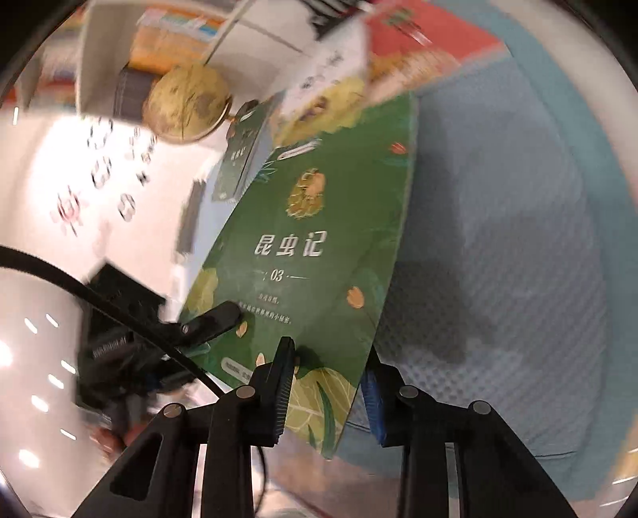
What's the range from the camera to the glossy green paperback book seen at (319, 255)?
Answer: 0.130 meters
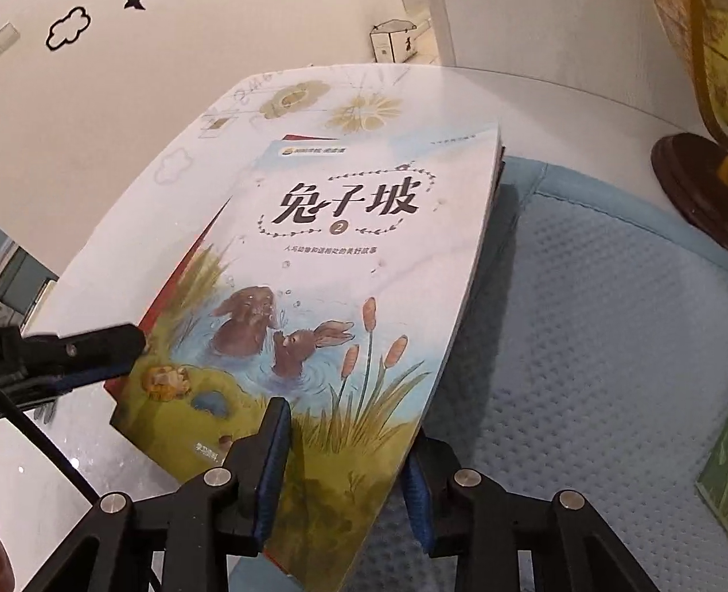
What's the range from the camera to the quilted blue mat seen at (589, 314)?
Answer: 0.145 meters
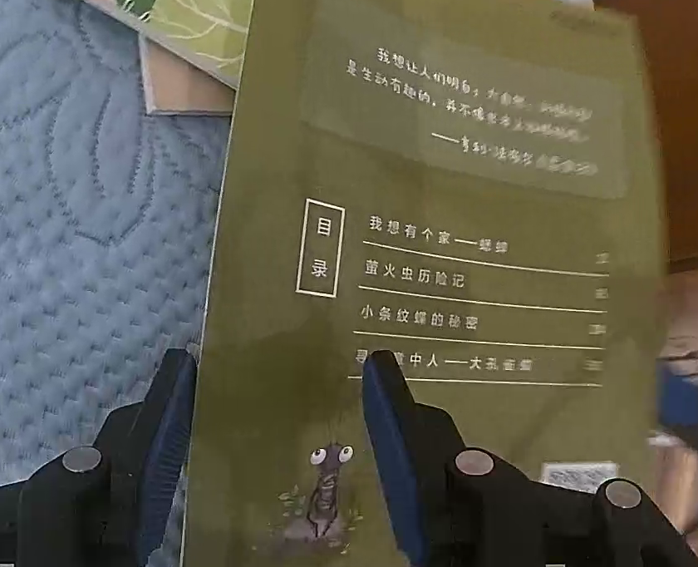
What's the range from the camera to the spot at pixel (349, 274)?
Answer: 0.141 meters
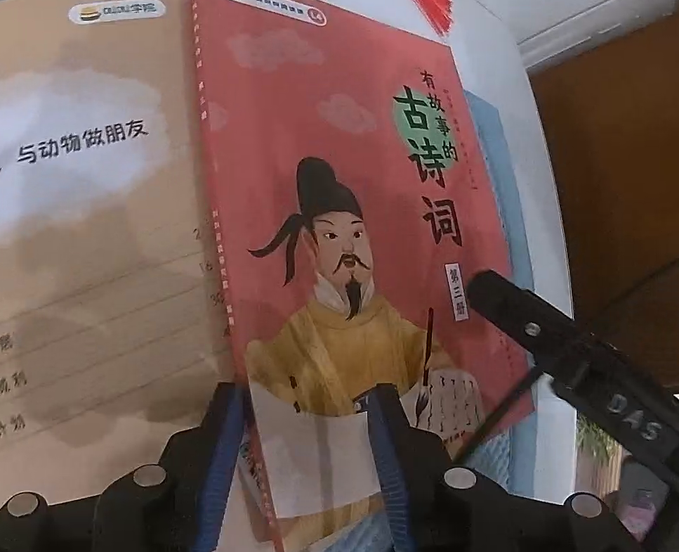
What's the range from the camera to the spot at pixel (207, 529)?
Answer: 0.067 meters
